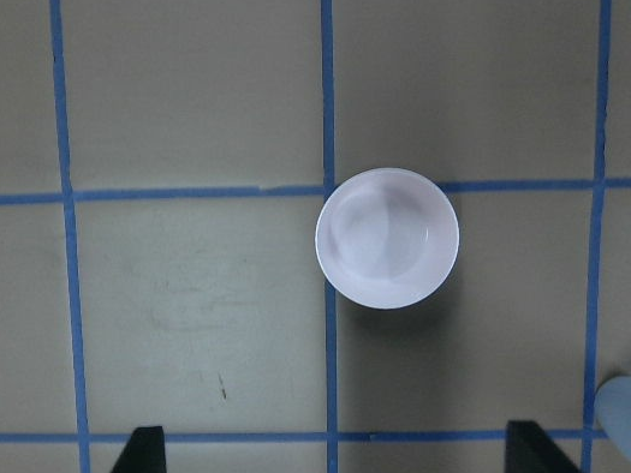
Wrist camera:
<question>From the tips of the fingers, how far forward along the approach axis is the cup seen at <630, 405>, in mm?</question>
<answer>291 millimeters forward.</answer>
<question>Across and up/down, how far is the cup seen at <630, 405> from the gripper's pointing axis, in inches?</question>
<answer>To center the cup seen at <630, 405> on the tool axis, the gripper moves 10.6 inches to the right and 4.6 inches down.</answer>
